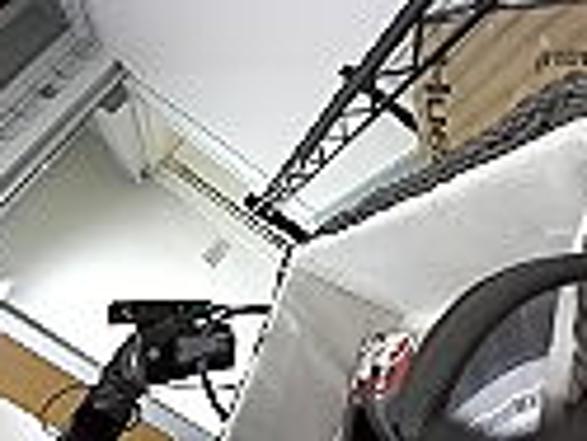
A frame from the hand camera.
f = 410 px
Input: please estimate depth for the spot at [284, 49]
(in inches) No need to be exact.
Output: 33 inches
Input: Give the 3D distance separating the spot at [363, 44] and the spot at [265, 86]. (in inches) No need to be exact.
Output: 13 inches
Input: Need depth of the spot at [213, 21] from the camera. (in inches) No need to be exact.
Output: 34 inches
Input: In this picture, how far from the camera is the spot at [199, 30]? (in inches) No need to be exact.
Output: 37 inches
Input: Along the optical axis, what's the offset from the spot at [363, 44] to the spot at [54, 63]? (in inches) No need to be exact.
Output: 27 inches
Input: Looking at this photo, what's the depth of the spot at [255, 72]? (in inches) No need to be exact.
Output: 37 inches
